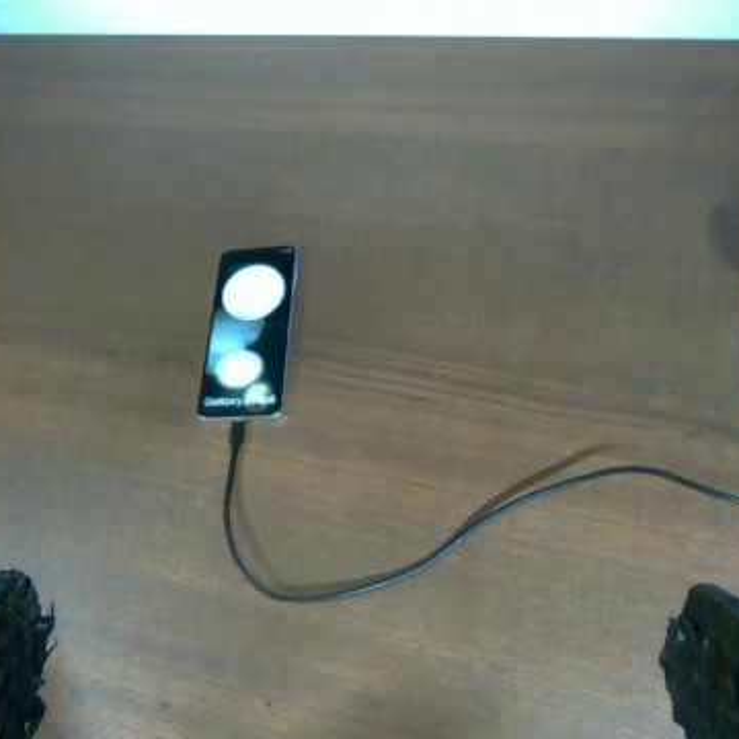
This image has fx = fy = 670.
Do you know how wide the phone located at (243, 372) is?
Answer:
7.0 centimetres
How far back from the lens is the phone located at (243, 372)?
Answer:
54.9 centimetres
